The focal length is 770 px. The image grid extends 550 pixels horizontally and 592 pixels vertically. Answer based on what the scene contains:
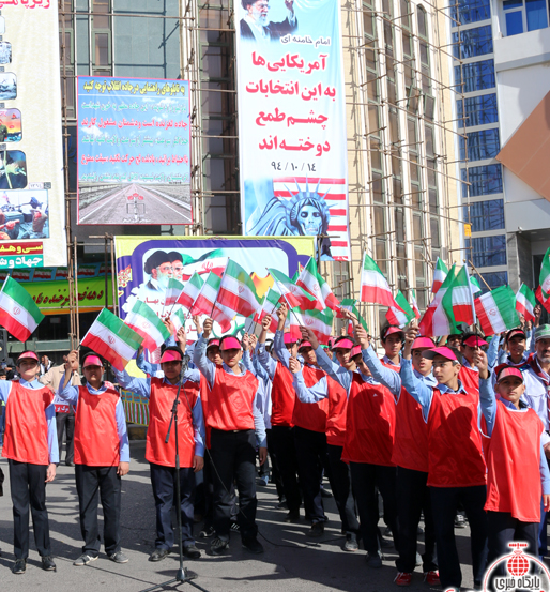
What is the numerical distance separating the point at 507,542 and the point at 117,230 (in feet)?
66.1

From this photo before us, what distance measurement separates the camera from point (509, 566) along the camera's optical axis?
513 centimetres

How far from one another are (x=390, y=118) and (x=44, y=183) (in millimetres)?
14456

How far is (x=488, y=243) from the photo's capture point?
224 ft

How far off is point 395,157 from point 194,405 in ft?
77.6

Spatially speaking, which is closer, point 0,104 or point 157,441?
point 157,441

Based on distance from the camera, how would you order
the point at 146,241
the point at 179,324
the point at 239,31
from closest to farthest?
the point at 179,324 < the point at 146,241 < the point at 239,31

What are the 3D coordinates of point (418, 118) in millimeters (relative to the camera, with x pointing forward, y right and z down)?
(30993, 5751, -7099)

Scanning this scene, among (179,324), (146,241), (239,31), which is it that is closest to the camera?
(179,324)

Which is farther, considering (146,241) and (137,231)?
(137,231)

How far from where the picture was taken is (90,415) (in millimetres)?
6927

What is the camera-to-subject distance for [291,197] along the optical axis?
2269 centimetres

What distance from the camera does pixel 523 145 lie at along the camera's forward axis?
1311 inches

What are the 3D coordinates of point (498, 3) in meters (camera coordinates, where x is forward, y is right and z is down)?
(36.55, 10.47, -13.71)

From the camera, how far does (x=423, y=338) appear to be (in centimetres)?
570

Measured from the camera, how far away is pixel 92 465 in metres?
6.83

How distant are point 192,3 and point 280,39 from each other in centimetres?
382

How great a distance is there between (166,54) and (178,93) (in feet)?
11.1

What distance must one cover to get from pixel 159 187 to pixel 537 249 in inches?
800

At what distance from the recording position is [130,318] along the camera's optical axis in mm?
7995

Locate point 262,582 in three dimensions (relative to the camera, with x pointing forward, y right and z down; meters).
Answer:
(5.98, -0.10, 2.24)

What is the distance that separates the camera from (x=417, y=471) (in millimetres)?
5824

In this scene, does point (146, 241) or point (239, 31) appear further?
point (239, 31)
